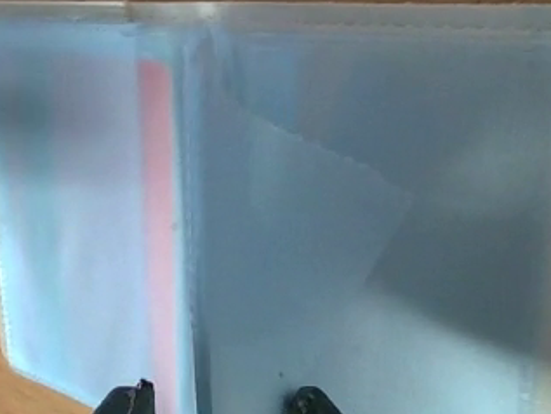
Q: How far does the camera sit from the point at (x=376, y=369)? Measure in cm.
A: Its depth is about 13.3 cm.
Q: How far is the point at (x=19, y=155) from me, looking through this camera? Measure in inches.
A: Estimated at 6.6 in.
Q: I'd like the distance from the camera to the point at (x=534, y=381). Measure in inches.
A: Depth: 4.7 in.
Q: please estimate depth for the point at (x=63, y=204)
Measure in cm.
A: The point at (x=63, y=204) sits about 16.7 cm away.
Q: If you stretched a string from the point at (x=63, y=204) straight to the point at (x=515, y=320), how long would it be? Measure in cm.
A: It's about 10.7 cm.
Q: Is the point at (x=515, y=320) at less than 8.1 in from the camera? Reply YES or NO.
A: YES
